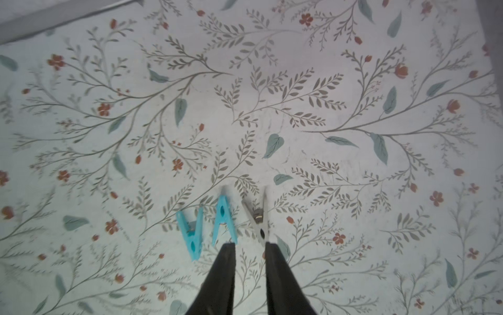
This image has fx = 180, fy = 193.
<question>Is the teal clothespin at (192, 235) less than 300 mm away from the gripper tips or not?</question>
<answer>Yes</answer>
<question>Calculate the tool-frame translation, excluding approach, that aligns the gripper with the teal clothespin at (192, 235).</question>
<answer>68 mm to the left / 85 mm down</answer>
